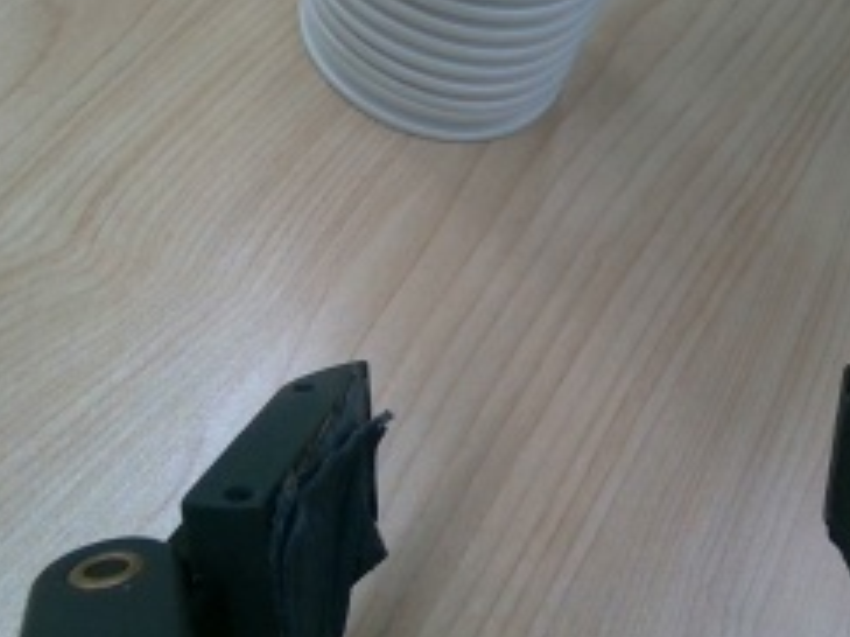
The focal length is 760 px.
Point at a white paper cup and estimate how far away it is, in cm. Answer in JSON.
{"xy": [449, 57], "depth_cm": 17.2}
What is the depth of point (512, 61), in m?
0.177
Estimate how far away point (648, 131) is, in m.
0.214
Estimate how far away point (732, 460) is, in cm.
18.1
